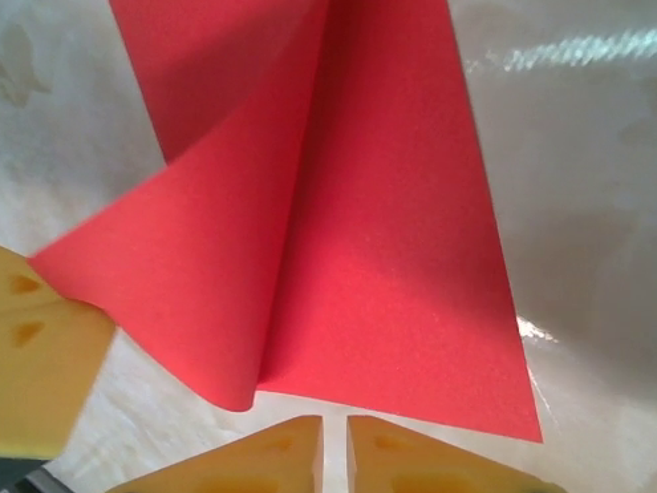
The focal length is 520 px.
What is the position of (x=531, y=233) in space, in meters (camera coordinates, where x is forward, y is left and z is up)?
(0.091, -0.036, 0.002)

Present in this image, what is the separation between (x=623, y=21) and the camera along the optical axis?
72 millimetres

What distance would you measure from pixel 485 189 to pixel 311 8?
1.90 inches

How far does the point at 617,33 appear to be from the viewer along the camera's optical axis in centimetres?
7.3

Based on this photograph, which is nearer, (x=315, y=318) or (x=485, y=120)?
(x=485, y=120)

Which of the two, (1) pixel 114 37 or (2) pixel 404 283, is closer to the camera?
(2) pixel 404 283

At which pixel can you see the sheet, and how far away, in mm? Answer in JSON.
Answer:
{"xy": [374, 251], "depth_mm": 115}

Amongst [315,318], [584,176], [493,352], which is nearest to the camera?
[584,176]

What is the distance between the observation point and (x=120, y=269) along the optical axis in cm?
10.7

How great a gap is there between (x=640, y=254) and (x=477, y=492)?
0.04 m

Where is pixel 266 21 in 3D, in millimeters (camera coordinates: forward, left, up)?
(111, 13, 48)

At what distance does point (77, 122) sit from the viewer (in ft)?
0.59

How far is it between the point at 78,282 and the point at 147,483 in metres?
0.06

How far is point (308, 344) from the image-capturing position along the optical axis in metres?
0.14

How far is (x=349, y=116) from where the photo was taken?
106mm

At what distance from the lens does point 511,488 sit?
6.4 centimetres

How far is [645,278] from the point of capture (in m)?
0.08
